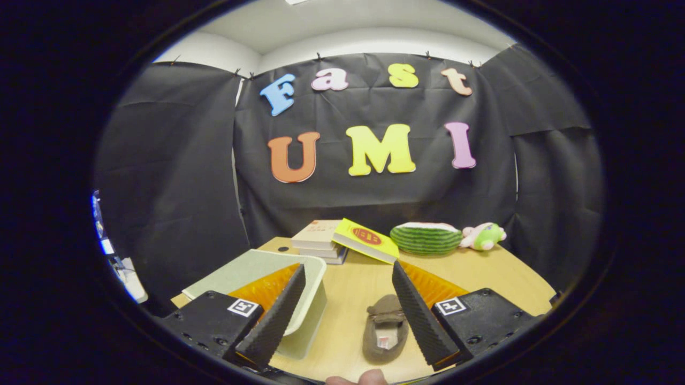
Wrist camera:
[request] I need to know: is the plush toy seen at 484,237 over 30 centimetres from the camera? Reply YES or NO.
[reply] YES
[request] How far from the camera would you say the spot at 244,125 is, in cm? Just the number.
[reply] 94.8
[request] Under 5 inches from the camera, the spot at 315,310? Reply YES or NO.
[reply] NO
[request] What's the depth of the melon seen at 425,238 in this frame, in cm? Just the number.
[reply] 59.0
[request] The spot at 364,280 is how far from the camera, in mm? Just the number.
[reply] 480
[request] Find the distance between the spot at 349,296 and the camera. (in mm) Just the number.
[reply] 412
